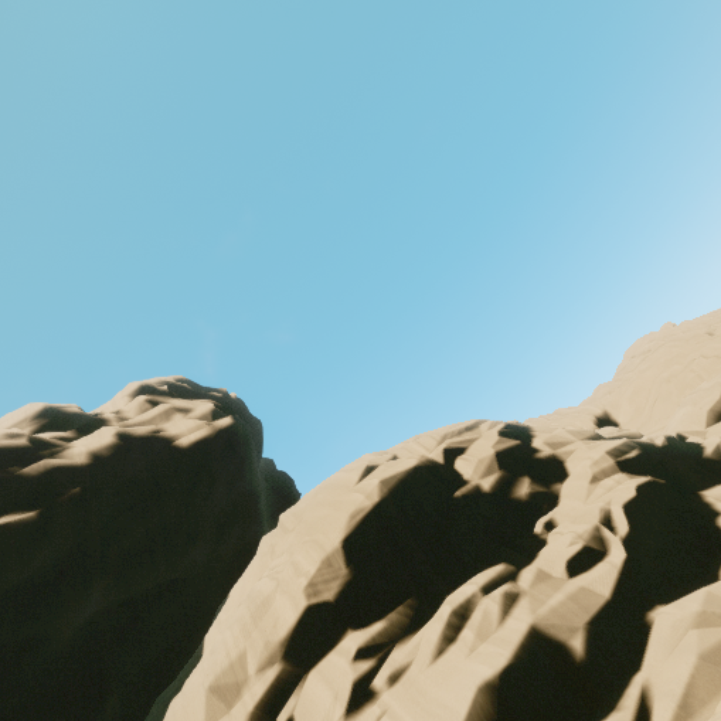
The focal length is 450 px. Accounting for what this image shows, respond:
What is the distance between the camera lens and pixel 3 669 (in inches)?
751

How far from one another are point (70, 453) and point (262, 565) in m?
15.9

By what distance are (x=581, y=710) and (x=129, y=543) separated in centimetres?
2282

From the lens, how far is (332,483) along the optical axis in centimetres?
1668

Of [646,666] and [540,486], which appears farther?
[540,486]

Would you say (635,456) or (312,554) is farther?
(635,456)

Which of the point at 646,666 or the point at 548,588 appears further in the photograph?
the point at 548,588

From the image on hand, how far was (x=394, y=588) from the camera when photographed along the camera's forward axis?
12.2 m

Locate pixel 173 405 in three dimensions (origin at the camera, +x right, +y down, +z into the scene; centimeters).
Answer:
(-1406, 357, 3548)

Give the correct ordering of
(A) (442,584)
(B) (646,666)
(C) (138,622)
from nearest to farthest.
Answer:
(B) (646,666) < (A) (442,584) < (C) (138,622)

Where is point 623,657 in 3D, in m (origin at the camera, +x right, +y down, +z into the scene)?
(6.16, 6.96, 10.13)

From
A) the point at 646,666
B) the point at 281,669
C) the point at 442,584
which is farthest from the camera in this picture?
the point at 442,584

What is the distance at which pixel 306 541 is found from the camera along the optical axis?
1343cm

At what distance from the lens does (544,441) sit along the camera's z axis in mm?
17466

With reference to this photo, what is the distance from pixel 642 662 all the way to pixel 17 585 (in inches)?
960

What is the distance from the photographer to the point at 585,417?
34.0 meters

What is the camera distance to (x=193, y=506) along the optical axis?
28181 mm

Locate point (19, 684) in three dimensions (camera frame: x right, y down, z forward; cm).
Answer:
(-1366, 1314, 1917)

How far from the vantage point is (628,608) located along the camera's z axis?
37.3ft

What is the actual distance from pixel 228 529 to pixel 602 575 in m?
23.4

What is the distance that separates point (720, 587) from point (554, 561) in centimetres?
419

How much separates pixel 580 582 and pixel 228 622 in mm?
10355

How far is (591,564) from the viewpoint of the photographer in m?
12.2
